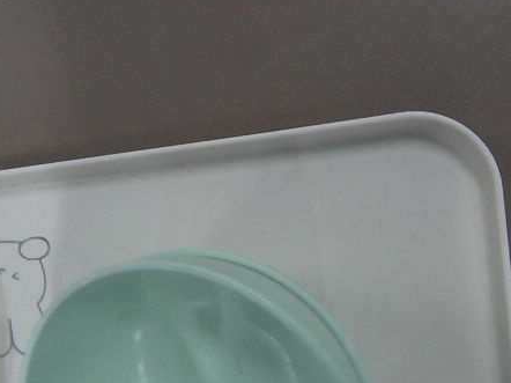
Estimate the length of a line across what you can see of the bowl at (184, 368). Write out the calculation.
Actual size ≈ 14.3 cm
Edge pixels: (23, 369), (361, 369)
Size in the image = 361 - 23 = 338 px
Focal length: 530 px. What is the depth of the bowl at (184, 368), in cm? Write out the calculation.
Distance from the camera = focal length * actual size / size in the image = 530 * 14.3 / 338 = 22.4 cm
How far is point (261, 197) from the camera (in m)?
0.248
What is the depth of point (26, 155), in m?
0.283
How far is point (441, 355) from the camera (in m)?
0.230
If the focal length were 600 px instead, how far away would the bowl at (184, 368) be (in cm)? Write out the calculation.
Distance from the camera = focal length * actual size / size in the image = 600 * 14.3 / 338 = 25.4 cm
